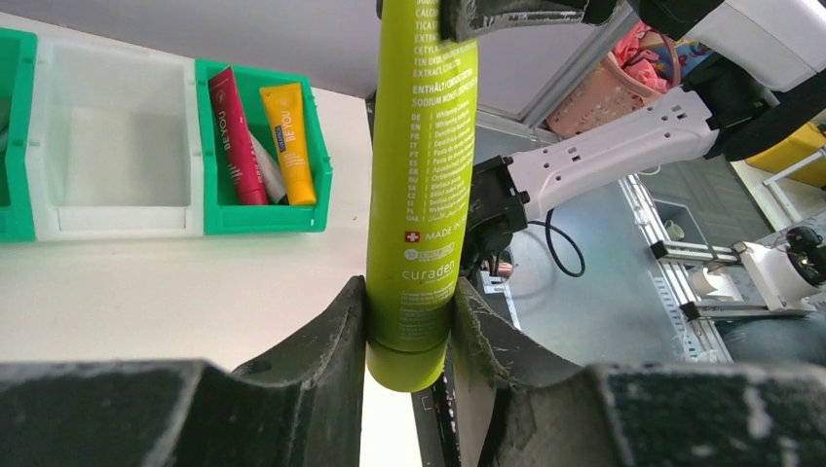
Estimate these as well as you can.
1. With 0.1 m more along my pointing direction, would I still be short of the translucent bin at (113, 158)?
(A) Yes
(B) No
(A)
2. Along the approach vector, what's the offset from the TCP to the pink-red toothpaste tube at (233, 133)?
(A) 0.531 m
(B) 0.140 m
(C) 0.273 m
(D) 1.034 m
(C)
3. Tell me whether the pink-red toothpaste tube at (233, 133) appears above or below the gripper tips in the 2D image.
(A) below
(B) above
(B)
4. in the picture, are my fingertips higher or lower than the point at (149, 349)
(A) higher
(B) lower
(A)
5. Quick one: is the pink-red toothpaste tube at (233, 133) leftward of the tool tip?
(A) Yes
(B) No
(A)
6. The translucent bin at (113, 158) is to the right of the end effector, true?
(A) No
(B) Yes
(A)
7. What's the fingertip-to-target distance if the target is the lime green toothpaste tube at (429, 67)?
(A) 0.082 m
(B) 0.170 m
(A)
